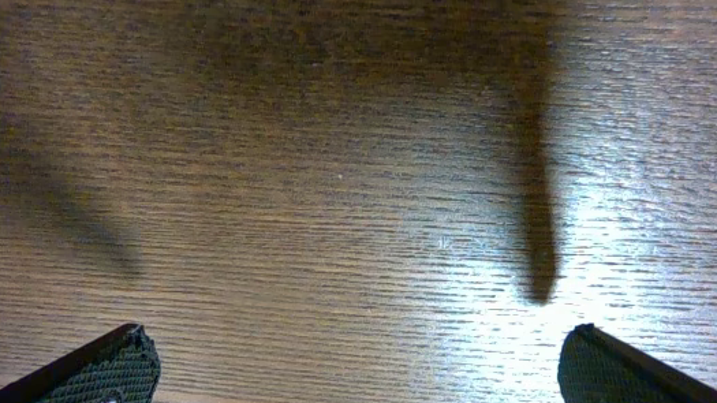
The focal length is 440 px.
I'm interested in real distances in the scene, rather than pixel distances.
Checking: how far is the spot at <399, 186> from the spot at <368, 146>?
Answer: ~1.1 cm
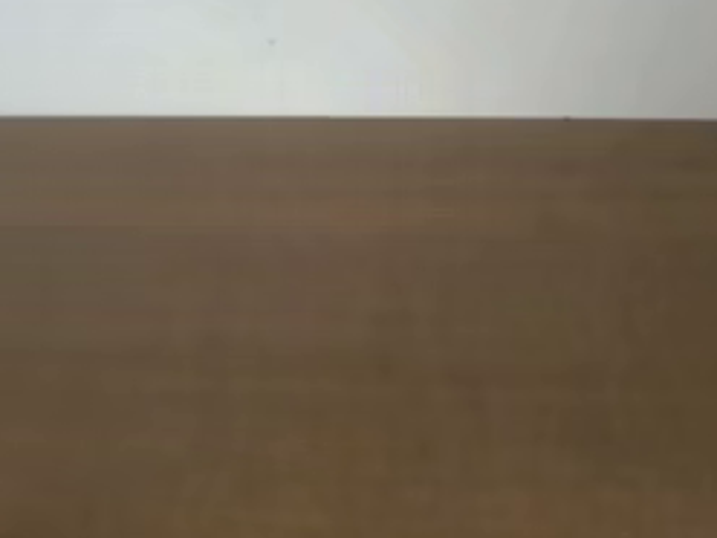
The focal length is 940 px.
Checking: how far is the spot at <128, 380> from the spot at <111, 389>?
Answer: ~0.9 cm
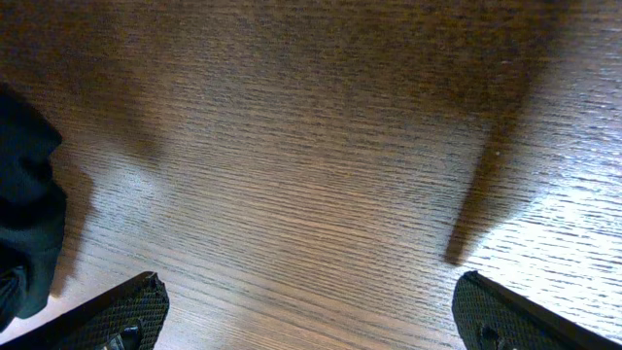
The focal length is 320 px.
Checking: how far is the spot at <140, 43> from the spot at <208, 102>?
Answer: ~2.8 cm
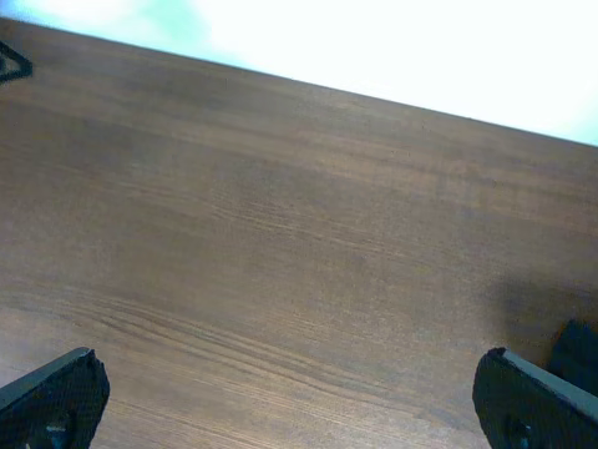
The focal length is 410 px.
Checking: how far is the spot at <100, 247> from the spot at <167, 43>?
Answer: ~33.3 cm
